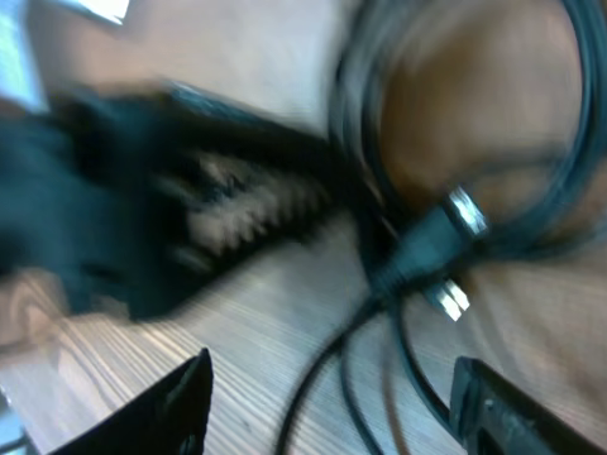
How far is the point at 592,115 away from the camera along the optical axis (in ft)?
0.440

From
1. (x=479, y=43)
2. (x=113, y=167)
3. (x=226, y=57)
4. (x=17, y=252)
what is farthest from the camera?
(x=226, y=57)

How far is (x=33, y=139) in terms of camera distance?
0.133 meters

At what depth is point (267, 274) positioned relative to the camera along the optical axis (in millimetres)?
261

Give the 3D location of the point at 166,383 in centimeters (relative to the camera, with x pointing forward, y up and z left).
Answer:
(7.8, -2.9, 2.5)

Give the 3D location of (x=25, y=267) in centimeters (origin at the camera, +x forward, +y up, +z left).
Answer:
(14.9, -1.4, 9.6)

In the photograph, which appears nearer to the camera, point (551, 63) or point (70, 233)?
point (70, 233)

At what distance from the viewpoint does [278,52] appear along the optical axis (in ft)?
0.847

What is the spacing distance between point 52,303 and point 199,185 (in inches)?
20.24

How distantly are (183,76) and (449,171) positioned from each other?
0.244 meters

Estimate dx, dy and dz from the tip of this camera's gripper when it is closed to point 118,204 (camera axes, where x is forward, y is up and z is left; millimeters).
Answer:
(27, 41, 61)

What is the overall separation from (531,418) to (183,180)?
0.105m

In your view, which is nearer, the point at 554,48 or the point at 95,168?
the point at 95,168

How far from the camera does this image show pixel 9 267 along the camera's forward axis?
151mm

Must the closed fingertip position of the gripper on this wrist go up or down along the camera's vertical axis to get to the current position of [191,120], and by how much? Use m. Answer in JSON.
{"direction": "up", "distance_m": 0.066}

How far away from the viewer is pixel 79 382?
0.476 meters

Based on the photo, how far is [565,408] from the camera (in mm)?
145

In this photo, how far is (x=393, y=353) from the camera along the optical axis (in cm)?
19.6

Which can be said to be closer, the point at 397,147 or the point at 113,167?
the point at 113,167

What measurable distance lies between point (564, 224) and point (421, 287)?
63mm

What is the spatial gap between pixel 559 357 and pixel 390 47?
159 mm

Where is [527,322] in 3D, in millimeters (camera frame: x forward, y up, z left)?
(154, -38, -89)

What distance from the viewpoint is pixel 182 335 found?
0.328 meters

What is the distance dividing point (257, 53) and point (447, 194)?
16.6 centimetres

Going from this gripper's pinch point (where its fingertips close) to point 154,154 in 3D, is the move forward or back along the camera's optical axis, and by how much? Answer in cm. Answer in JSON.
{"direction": "forward", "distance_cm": 2.4}

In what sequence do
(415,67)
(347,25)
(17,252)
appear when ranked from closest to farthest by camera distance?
(17,252)
(415,67)
(347,25)

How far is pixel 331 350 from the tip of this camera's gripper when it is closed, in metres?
0.133
